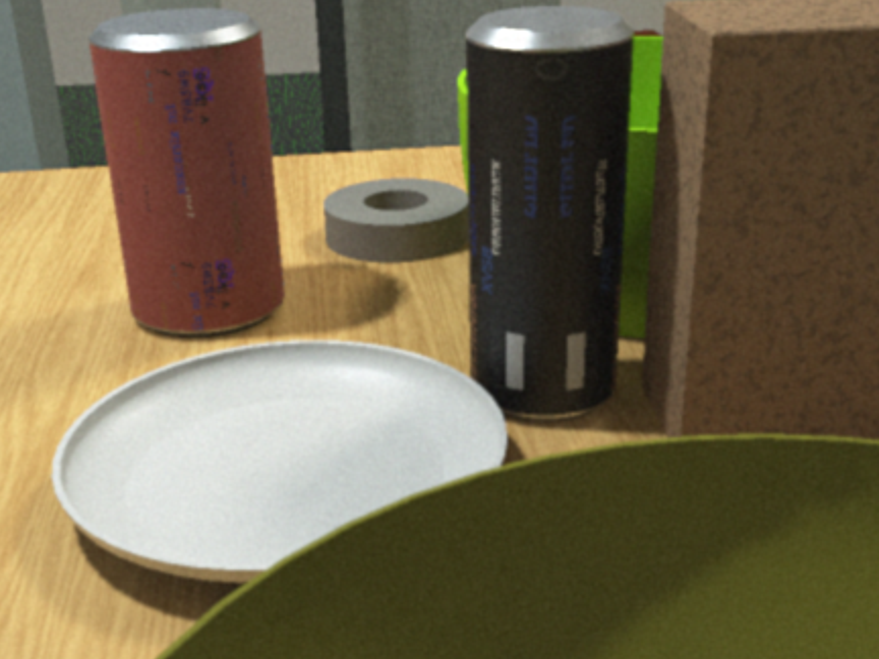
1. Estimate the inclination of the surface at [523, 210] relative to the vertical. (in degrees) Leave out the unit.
0
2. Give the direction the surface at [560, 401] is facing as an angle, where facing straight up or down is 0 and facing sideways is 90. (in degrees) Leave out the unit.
90
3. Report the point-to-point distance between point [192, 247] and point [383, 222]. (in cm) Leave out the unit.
11.4
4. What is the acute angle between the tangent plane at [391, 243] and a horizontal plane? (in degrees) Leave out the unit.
90
